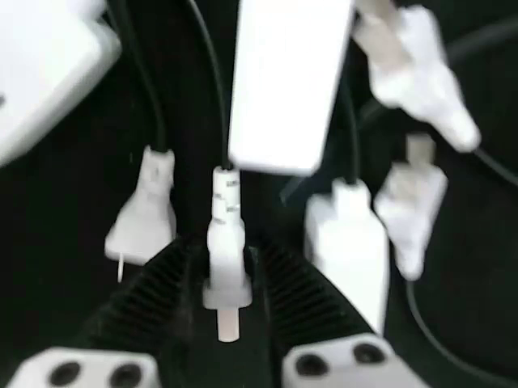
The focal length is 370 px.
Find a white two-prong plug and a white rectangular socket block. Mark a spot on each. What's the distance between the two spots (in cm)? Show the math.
White two-prong plug: at (142, 230), depth ~ 12.5 cm
White rectangular socket block: at (292, 40), depth ~ 7.9 cm
Difference in the image plane ~ 6.5 cm
Depth difference = 12.5 - 7.9 = 4.6 cm
Total distance = sqrt(difference in the image plane**2 + depth difference**2) = sqrt(6.5**2 + 4.6**2) = 8.0 cm
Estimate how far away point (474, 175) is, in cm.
12.0
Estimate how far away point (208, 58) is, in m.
0.104
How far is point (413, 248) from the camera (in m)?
0.124
